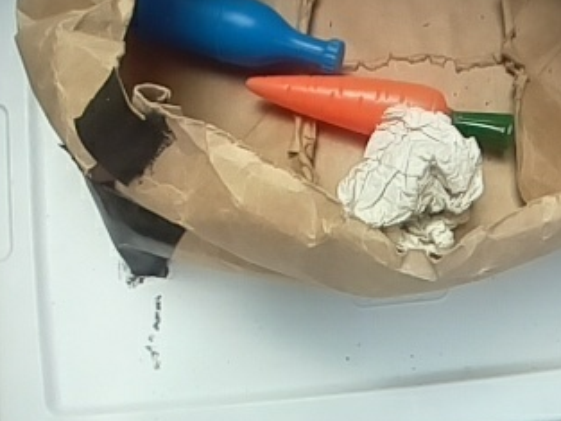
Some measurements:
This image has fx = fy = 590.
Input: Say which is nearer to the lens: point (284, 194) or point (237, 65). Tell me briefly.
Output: Point (284, 194) is in front.
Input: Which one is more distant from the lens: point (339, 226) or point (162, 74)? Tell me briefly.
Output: Point (162, 74) is further away.
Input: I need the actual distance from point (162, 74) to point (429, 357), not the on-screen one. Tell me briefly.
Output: roughly 7.8 inches
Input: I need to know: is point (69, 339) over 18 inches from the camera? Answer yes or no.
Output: no
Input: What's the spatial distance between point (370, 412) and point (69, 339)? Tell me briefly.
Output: 6.1 inches
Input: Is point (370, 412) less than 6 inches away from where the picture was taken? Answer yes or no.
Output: no
